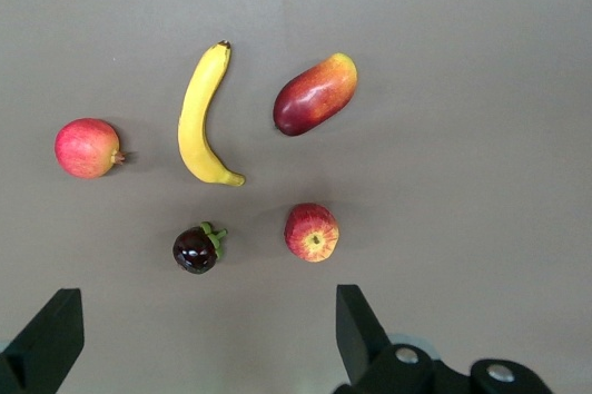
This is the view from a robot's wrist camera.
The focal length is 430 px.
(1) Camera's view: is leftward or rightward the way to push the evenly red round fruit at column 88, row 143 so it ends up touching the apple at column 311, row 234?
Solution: rightward
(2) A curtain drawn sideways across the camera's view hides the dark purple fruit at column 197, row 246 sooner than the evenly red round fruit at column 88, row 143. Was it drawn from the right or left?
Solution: right
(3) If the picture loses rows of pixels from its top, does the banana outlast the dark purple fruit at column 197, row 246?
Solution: no
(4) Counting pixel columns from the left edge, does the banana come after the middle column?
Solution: no
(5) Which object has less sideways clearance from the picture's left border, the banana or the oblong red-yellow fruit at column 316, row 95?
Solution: the banana
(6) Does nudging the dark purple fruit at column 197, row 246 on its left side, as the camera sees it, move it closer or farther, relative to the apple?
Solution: closer
